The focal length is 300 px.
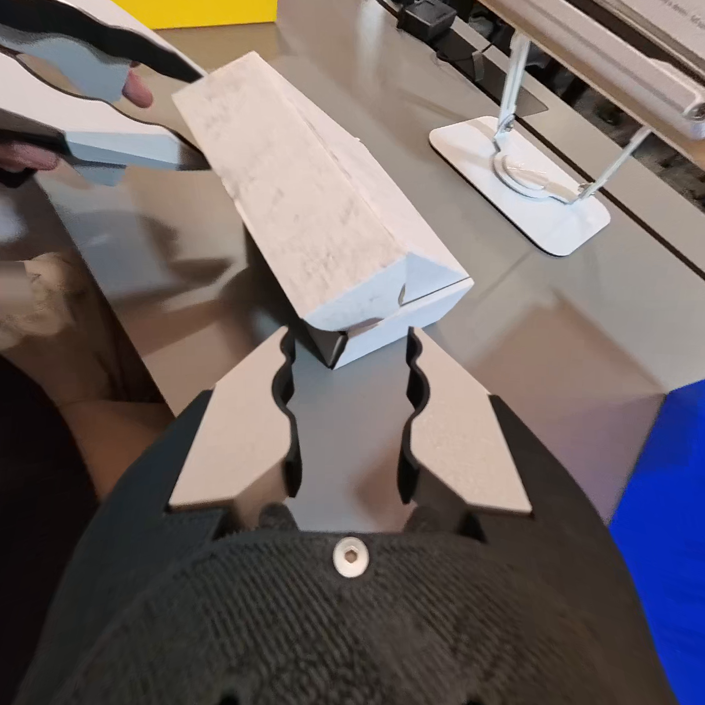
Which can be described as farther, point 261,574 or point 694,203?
point 694,203

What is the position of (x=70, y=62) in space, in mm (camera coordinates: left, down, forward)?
(156, -160, 164)

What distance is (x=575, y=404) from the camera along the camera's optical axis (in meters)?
0.250

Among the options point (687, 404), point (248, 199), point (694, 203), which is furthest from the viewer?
point (694, 203)

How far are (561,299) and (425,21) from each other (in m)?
0.521

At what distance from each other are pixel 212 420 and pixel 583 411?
0.289m

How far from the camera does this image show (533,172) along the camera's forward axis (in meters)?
0.376

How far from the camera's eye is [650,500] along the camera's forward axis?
0.653ft

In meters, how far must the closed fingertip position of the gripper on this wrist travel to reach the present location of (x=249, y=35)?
0.467

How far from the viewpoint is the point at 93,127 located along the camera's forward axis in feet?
0.457

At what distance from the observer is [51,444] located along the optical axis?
0.610 feet

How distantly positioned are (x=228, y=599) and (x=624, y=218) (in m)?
0.577

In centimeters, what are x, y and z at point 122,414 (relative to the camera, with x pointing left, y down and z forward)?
(18.8, 5.1, 24.2)

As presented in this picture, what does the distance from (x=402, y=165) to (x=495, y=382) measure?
263 millimetres

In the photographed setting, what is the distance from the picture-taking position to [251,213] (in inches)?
5.35

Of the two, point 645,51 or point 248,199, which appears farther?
point 645,51

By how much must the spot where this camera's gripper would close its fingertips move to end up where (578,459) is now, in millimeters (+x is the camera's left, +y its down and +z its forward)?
(-173, 97, 75)

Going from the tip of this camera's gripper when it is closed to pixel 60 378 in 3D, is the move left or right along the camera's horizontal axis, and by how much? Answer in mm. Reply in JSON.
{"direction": "left", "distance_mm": 237}

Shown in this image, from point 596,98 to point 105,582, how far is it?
13.507 ft

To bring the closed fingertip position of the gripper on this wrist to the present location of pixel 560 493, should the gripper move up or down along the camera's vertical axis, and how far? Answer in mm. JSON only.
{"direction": "down", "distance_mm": 45}

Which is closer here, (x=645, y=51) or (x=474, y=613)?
(x=474, y=613)

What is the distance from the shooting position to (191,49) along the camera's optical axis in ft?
1.093

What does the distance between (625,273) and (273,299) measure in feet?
1.337

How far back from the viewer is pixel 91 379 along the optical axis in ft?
0.839

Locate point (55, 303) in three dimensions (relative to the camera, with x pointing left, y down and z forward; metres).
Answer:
(0.264, -0.044, 0.263)

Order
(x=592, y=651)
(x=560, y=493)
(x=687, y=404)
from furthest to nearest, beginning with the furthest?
(x=687, y=404), (x=560, y=493), (x=592, y=651)

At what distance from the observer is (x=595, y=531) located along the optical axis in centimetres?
5.8
